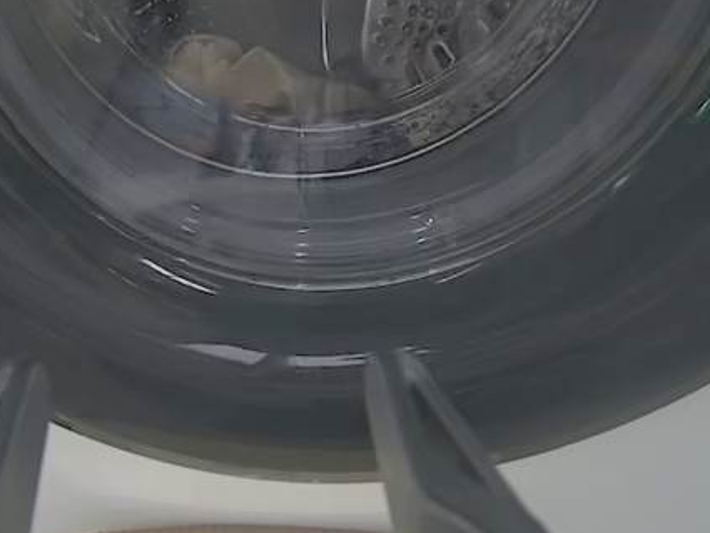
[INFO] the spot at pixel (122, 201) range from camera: 36.6 centimetres.
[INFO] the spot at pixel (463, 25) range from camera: 36.6 centimetres.
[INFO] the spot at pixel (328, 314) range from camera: 37.4 centimetres.
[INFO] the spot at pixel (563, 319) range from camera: 36.9 centimetres.
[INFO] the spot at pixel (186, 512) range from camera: 45.4 centimetres.
